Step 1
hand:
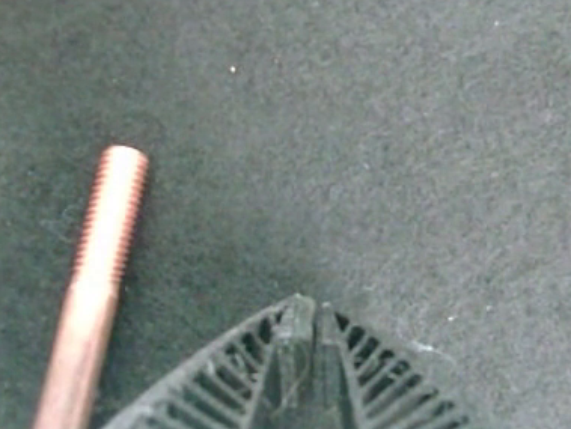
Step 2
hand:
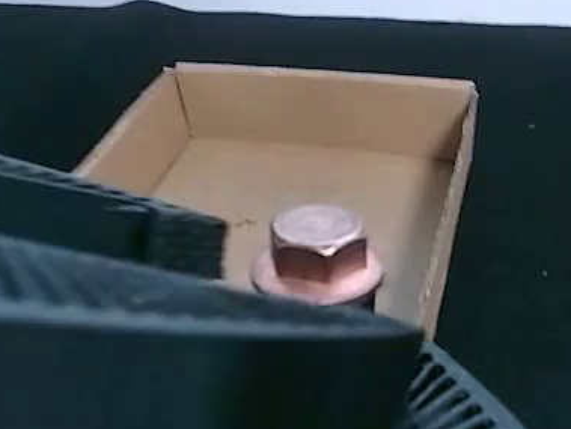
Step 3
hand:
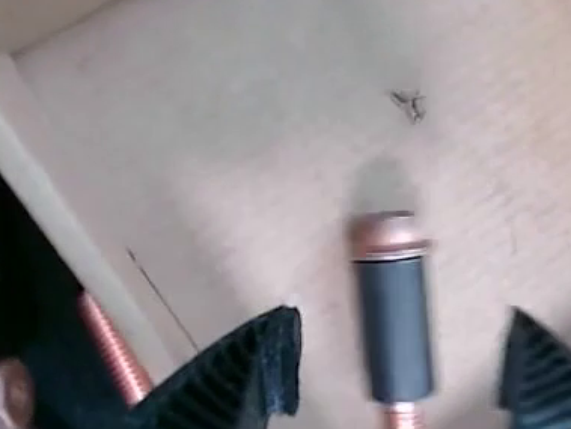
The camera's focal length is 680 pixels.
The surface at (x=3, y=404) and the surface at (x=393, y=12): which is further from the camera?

the surface at (x=393, y=12)

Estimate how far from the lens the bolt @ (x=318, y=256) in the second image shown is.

108 mm

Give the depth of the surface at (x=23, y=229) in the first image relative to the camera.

153 mm

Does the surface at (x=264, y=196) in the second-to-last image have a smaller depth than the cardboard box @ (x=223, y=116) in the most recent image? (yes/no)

no

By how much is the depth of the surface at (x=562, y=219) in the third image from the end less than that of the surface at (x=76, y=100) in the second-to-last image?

287 mm

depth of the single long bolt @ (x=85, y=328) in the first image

144 mm

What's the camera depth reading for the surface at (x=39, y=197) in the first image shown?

154 mm

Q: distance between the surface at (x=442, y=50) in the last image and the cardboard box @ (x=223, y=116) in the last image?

60 mm

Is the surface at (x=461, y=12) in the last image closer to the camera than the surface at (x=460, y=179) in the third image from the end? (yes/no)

no

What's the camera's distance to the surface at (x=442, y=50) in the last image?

177 mm

